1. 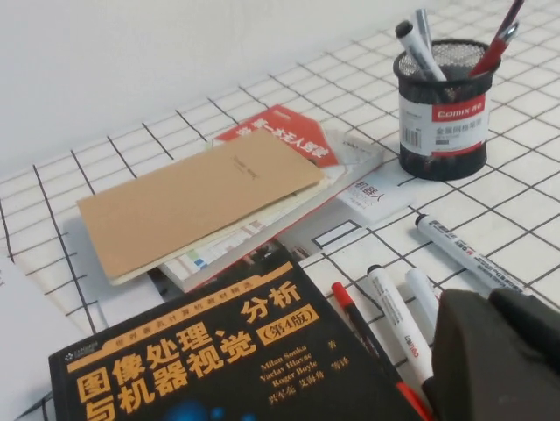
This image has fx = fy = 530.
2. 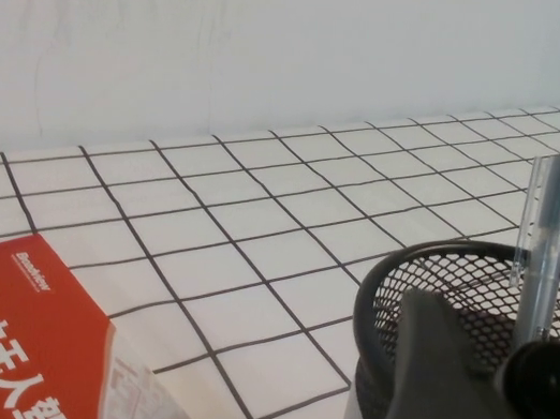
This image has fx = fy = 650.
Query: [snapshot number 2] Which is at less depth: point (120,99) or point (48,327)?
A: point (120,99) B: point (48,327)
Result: B
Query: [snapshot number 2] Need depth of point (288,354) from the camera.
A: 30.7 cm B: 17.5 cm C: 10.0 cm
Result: A
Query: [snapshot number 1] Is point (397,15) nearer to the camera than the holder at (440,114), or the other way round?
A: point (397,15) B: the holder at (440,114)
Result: B
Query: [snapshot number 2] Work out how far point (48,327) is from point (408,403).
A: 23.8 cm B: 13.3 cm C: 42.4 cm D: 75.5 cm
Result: A
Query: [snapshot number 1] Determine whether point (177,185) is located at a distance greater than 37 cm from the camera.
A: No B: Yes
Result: B
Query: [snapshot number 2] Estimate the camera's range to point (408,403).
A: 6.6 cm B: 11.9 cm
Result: A
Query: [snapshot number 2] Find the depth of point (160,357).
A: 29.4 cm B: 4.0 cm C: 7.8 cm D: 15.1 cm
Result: A
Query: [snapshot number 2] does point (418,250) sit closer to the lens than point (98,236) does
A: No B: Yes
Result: B
